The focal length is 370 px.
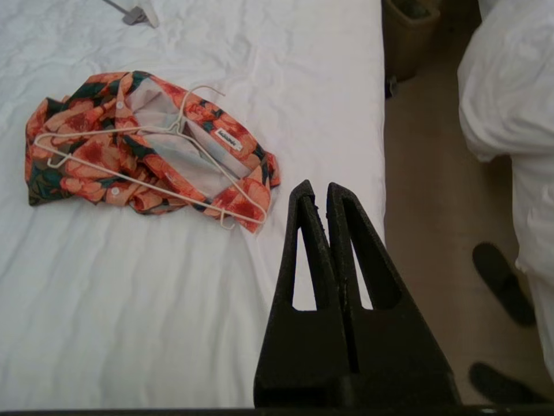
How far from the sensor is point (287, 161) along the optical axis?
66.1 centimetres

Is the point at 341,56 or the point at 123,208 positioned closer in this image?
the point at 123,208

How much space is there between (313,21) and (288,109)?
30.8cm

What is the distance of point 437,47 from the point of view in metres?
1.687

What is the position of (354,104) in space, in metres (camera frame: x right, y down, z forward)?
(0.157, -0.209, 0.744)

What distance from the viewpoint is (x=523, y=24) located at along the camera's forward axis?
0.910 metres

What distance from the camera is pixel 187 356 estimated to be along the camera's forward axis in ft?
1.637

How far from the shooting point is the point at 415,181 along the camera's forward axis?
1.339 m

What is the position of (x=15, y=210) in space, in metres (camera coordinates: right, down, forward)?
(-0.410, 0.004, 0.597)

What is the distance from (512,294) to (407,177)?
517mm

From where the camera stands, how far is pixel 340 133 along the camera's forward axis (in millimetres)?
703

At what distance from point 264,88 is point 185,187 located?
288mm

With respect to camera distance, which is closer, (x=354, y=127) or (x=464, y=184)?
(x=354, y=127)

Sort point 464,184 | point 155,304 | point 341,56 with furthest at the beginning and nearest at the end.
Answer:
point 464,184 → point 341,56 → point 155,304

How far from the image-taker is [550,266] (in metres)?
0.711

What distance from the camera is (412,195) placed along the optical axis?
1.309m

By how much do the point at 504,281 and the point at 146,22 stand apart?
1.254m
